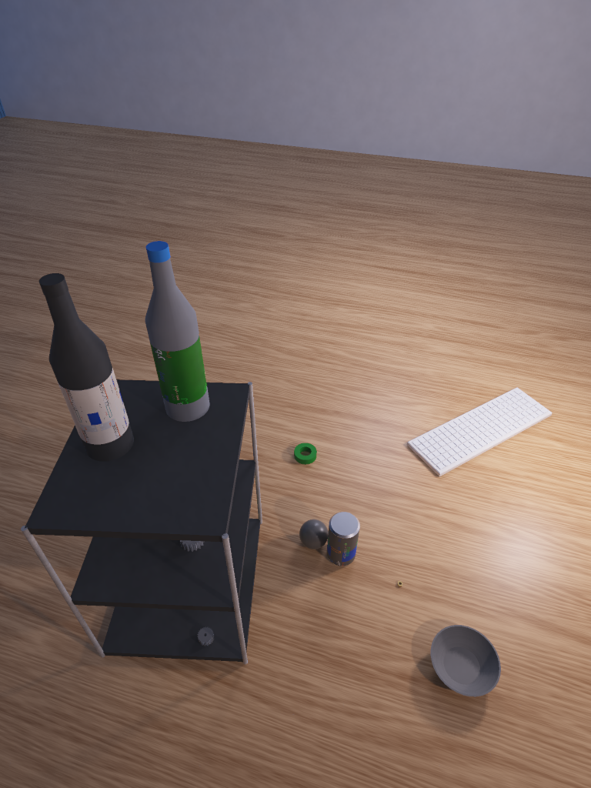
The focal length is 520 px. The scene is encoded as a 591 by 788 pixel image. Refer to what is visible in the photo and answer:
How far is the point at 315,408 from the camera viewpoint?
1551 millimetres

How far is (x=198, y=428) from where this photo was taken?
875mm

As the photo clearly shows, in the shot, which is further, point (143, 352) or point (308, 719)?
point (143, 352)

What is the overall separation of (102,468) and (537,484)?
3.508 feet

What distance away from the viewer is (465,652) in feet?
3.399

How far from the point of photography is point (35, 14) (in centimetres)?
324.0

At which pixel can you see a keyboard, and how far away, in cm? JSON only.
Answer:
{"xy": [478, 431], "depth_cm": 145.9}

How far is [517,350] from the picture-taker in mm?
1756

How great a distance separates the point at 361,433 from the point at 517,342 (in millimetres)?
715

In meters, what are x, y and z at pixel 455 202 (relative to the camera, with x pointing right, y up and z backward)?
(0.813, 0.973, -2.657)

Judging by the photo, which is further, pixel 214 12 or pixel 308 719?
pixel 214 12

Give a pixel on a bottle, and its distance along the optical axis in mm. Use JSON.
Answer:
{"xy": [175, 341], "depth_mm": 774}

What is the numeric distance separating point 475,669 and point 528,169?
2.843 m

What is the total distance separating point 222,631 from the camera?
3.457 feet

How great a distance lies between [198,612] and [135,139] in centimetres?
321.6

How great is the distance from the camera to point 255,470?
43.17 inches

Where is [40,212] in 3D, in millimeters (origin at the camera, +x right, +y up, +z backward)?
(-1247, 889, -2562)

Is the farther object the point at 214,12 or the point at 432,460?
the point at 214,12

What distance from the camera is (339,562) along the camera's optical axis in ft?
3.815
